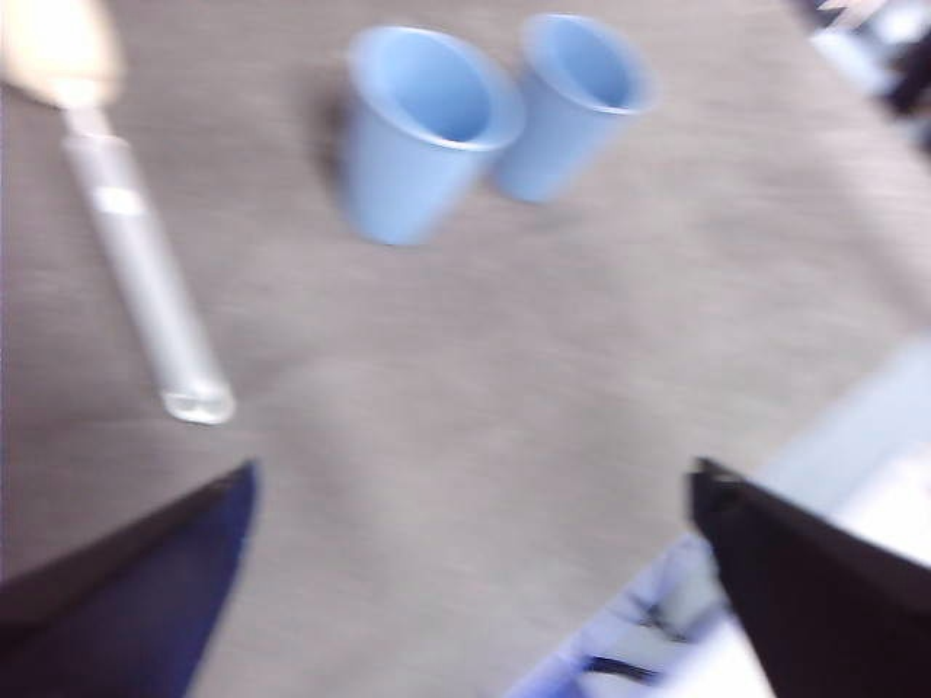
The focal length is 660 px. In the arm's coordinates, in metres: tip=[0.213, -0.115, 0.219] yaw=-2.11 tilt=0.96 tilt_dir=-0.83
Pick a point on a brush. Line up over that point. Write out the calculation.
Brush: at (138, 262)
Where the gripper would land: (304, 634)
Error right in the image ≈ -0.109 m
Error up in the image ≈ 0.172 m
Image right, in the arm's axes = (cos(yaw), sin(yaw)) = (cos(-2.11), sin(-2.11)) = (-0.513, -0.858)
Image up, in the arm's axes = (-sin(yaw), cos(yaw)) = (0.858, -0.513)
Move = error right × image right + error up × image up = -0.109 × (-0.513, -0.858) + 0.172 × (0.858, -0.513) = (0.203, 0.005) m
Target = tip + move = (0.213, -0.115) + (0.203, 0.005) = (0.416, -0.110) m
Length of the move = √(0.203² + 0.005²) = 0.203 m
Lined up already (within 0.02 m)? 0.203 ≥ 0.02, so no
